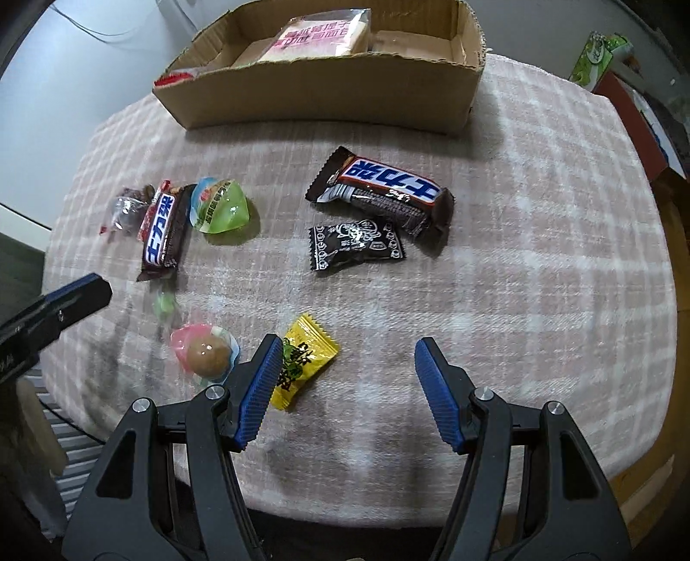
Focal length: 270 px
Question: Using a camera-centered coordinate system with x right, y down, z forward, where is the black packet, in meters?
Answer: [0.005, -0.014, 0.139]

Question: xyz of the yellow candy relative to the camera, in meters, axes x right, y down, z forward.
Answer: [-0.023, 0.044, 0.128]

